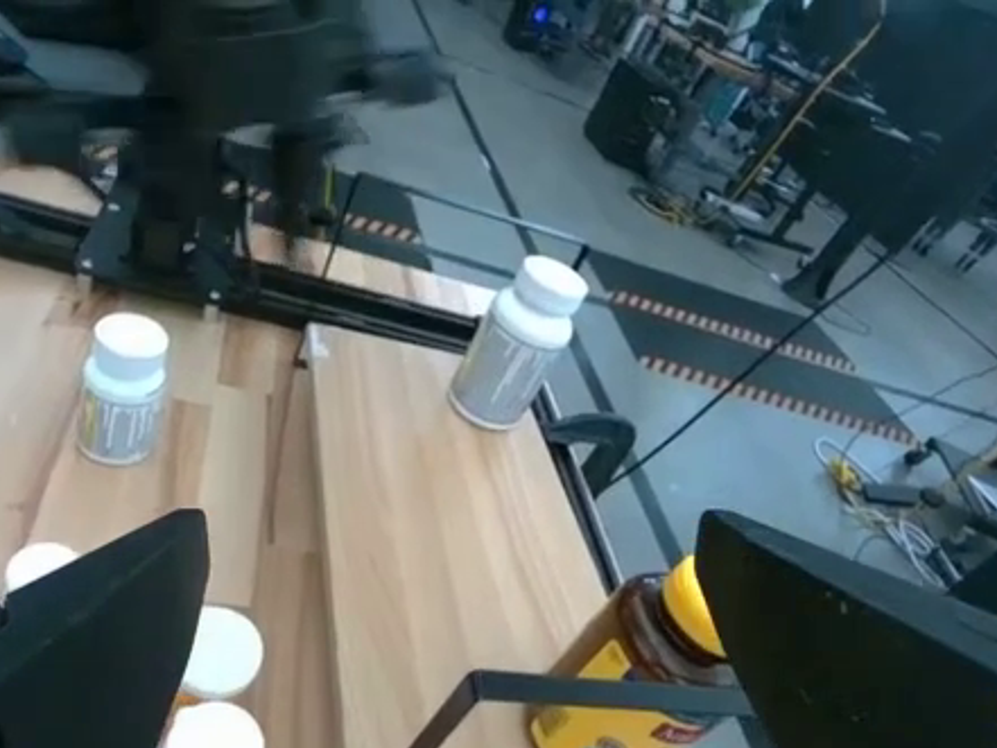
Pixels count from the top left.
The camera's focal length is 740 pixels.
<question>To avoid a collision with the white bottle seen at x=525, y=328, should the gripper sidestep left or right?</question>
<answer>Left</answer>
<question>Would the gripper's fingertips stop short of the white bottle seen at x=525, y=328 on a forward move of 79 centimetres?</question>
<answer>No</answer>
